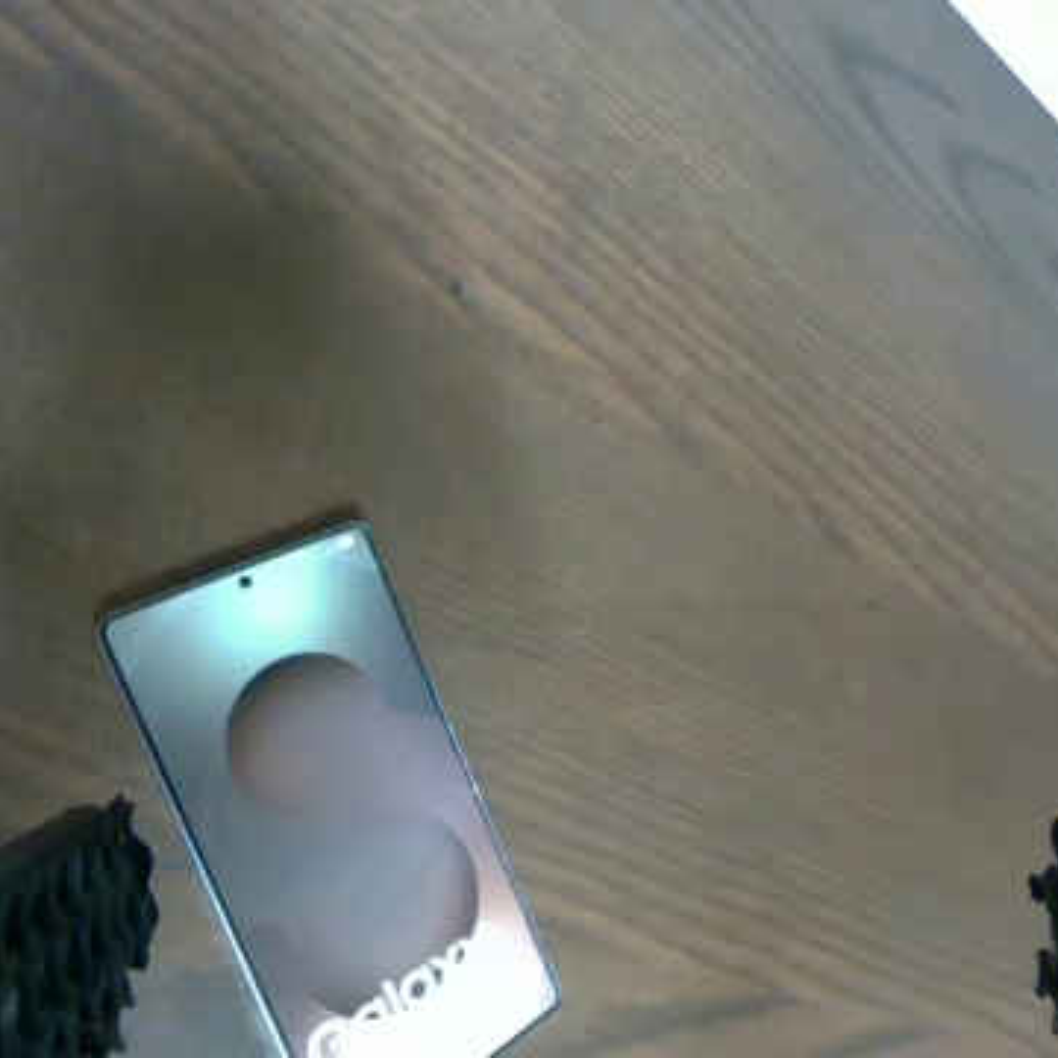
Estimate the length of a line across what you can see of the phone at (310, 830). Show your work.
True size: about 7.6 cm
Edge pixels: (204, 875), (464, 765)
Size in pixels = sqrt((464 - 204)^2 + (875 - 765)^2) = 282 px
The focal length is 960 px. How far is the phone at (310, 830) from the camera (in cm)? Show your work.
Distance = focal length * true size / size in pixels = 960 * 7.6 / 282 = 25.9 cm
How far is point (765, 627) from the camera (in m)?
0.380
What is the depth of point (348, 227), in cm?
30.3
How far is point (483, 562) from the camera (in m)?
0.312
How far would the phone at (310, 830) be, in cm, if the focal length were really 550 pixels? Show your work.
Distance = focal length * true size / size in pixels = 550 * 7.6 / 282 = 14.8 cm
